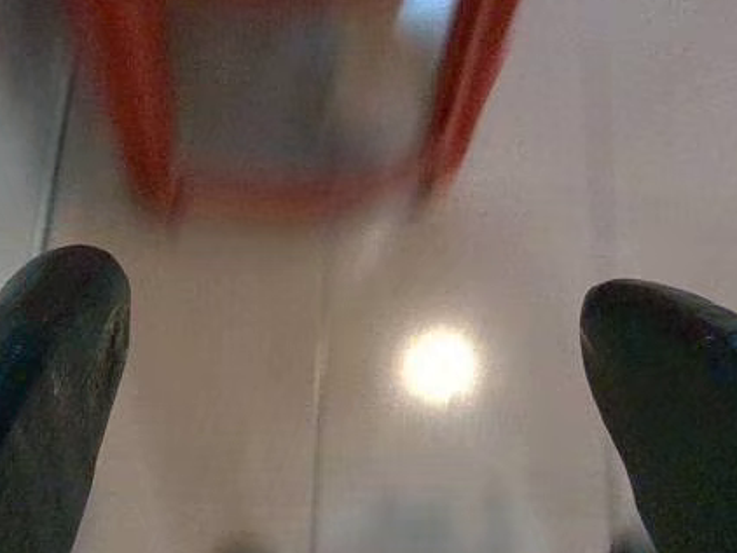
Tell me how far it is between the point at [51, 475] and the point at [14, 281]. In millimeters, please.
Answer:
24 millimeters.
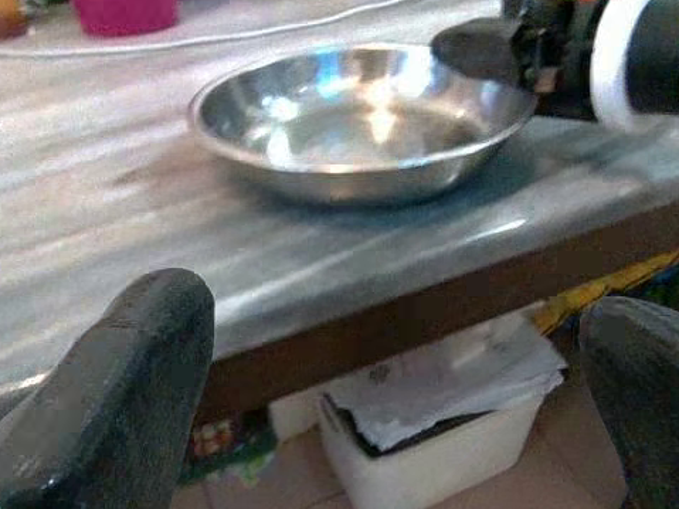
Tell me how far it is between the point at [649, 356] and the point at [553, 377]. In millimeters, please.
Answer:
740 millimeters.
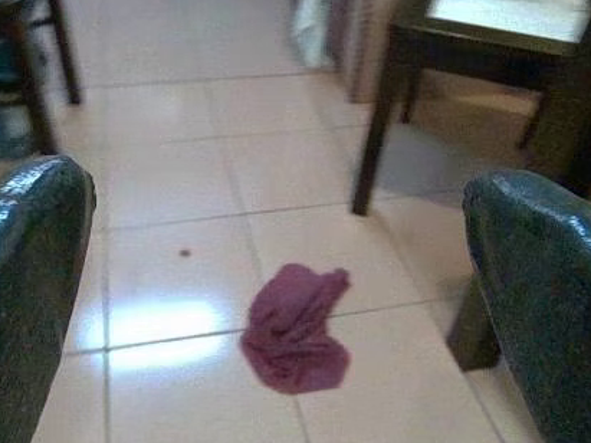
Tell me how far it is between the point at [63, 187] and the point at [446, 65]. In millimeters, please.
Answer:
915 millimeters.
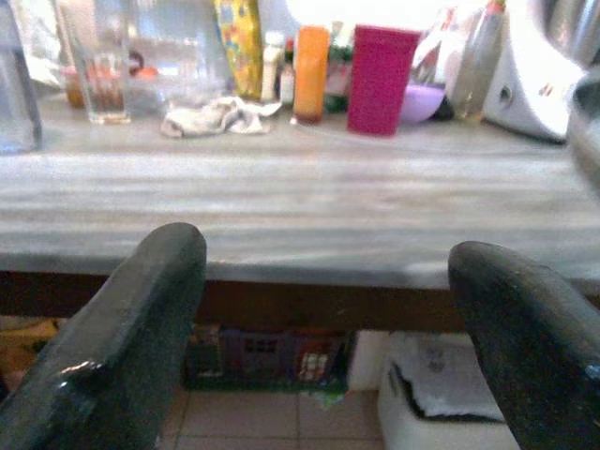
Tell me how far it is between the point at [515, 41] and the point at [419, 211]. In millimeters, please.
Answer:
523 millimeters.
